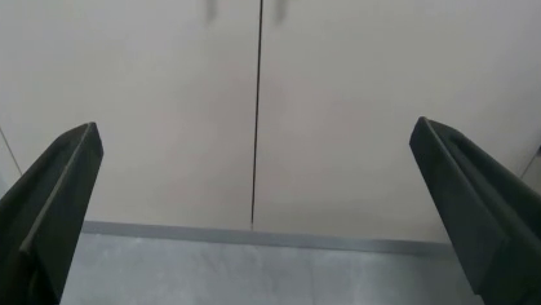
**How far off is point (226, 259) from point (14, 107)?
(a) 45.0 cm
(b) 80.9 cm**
a

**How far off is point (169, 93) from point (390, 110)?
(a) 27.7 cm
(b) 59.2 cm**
a

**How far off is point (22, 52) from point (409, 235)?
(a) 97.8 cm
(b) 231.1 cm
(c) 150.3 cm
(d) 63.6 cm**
d

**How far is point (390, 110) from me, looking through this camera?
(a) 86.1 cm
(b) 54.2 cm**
b

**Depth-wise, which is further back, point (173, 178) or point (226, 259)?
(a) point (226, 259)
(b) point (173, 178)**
a

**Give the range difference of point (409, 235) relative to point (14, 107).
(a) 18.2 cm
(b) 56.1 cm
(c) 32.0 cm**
a

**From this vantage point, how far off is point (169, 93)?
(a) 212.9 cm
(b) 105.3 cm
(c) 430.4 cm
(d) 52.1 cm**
d

